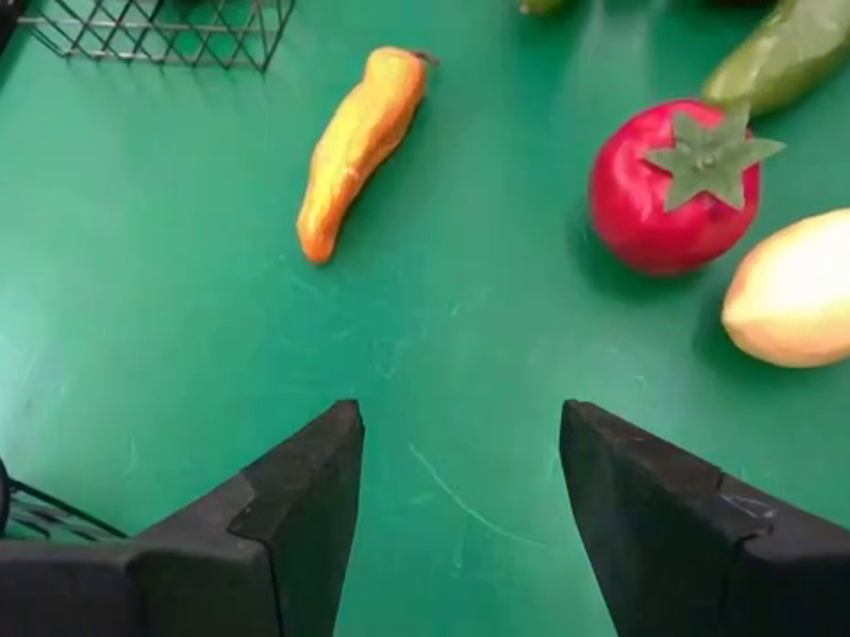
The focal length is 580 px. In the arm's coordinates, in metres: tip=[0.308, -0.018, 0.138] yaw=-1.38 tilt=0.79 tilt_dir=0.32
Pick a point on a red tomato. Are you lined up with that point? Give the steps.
Red tomato: pixel (663, 239)
Spot straight below the gripper: (483, 514)
Error right in the picture ≈ 0.076 m
Error up in the picture ≈ 0.095 m
Picture right, in the arm's axes = (cos(yaw), sin(yaw)) = (cos(-1.38), sin(-1.38)) = (0.190, -0.982)
Picture up, in the arm's axes = (-sin(yaw), cos(yaw)) = (0.982, 0.190)
Move = error right × picture right + error up × picture up = 0.076 × (0.190, -0.982) + 0.095 × (0.982, 0.190) = (0.108, -0.057) m
Target = tip + move = (0.308, -0.018) + (0.108, -0.057) = (0.416, -0.075) m
Distance to move = √(0.108² + (-0.057)²) = 0.122 m
Lined up (within 0.02 m)? 0.122 ≥ 0.02, so no
